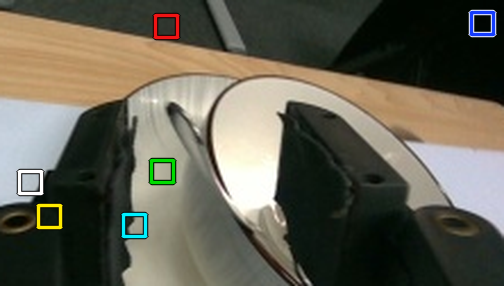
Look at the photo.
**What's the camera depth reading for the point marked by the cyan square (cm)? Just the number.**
20.4

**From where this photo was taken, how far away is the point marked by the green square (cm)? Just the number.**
22.8

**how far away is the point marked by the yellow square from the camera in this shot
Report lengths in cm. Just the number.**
6.8

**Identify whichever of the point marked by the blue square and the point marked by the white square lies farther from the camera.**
point marked by the blue square

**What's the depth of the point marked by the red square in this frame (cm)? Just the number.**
150.2

